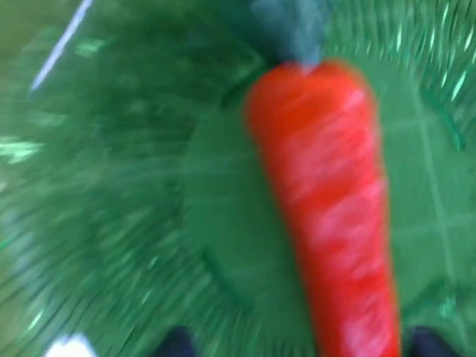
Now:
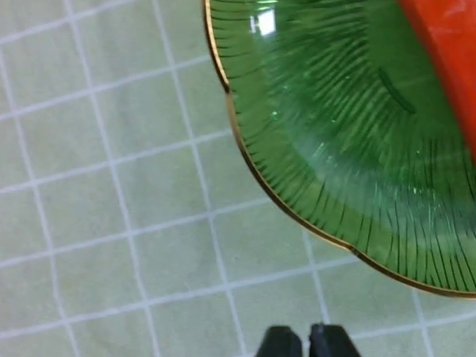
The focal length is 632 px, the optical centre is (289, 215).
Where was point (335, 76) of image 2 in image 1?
[135, 258]
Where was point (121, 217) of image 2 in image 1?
out of view
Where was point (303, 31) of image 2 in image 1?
[85, 188]
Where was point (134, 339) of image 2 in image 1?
out of view
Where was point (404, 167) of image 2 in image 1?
out of view
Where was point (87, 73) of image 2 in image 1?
out of view
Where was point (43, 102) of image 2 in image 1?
out of view
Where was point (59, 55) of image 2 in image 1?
out of view
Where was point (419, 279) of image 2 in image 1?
out of view
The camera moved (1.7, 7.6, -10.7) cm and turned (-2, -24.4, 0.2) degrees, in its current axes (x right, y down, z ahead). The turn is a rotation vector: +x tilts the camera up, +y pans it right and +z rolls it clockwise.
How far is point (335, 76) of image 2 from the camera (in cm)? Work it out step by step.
In image 1: (135, 258)
Lens distortion: small
With the camera's turn undone = (135, 258) rotated by (2, 24.4, -0.2) degrees = (409, 235)
Parallax in y = 235 - 76 = 159 px
Pixels from centre = 235 - 215 = 20 px
Depth = (focal length * move down - pixels from centre * move ahead) / parallax = (632 * 7.6 - 20 * (-10.7)) / 159 = (4803.2 - (-214)) / 159 = 5017.2 / 159 = 31.6 cm
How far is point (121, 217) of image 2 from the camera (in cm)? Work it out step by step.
In image 1: out of view, so can't triangulate
Estimated depth: about 34.5 cm
